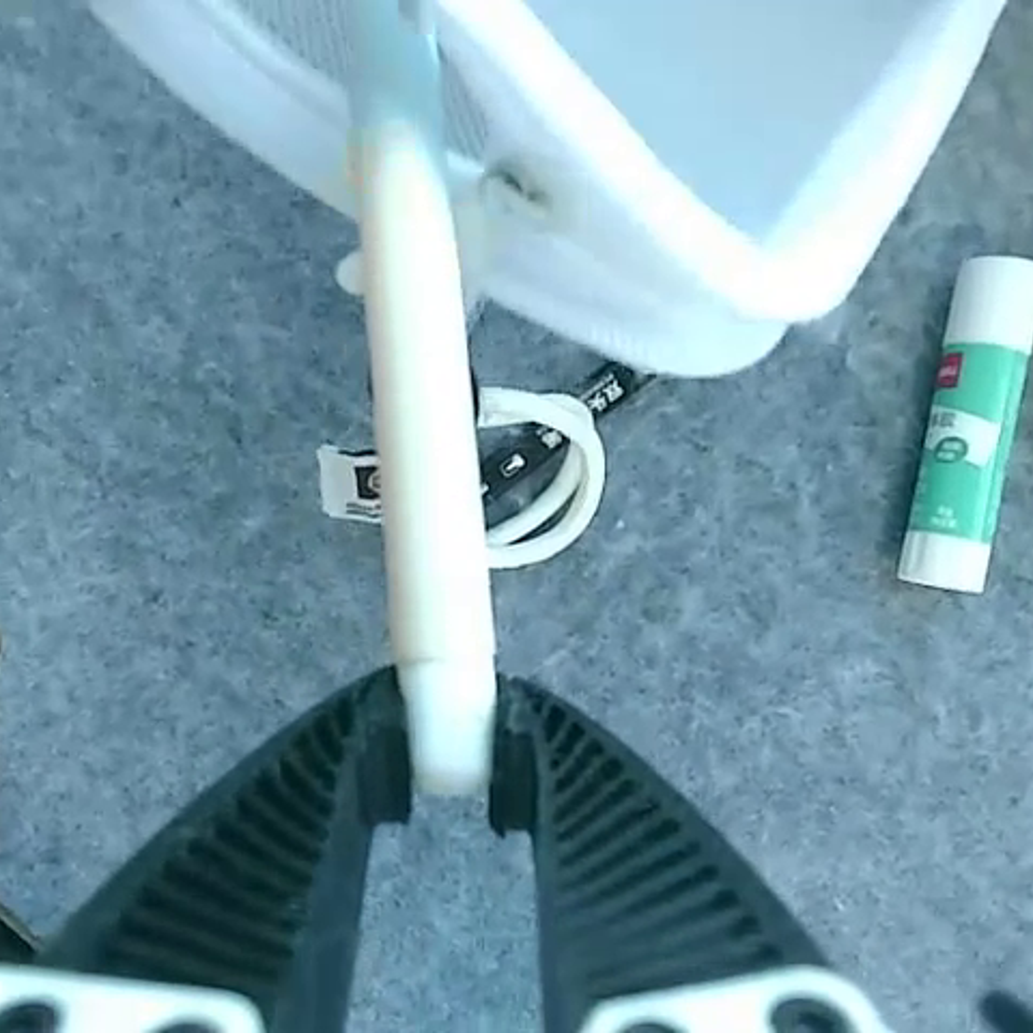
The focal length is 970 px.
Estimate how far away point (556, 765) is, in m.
0.11
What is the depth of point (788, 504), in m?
0.25
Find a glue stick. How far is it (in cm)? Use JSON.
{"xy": [967, 431], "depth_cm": 23.1}
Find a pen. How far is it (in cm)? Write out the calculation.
Position in the image: (420, 431)
Edges: (374, 401), (470, 391)
Size in the image = sqrt((470 - 374)^2 + (401 - 391)^2) = 97 px
Physical size ≈ 1.2 cm
Distance from the camera = focal length * physical size / size in the image = 970 * 1.2 / 97 = 12.0 cm
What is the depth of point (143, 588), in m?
0.25
